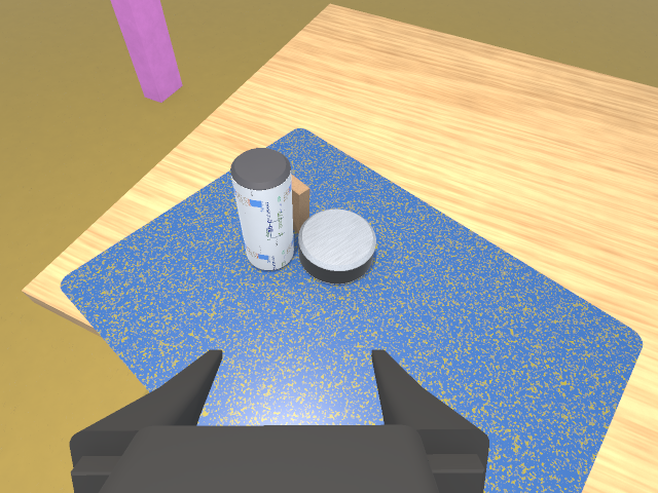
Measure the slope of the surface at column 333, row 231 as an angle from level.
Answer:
0°.
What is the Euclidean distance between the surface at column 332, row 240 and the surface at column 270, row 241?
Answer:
7 centimetres.
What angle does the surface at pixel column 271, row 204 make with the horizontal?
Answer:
90°.
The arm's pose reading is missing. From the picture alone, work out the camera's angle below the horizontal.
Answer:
53°.
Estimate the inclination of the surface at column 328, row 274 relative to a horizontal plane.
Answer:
89°.
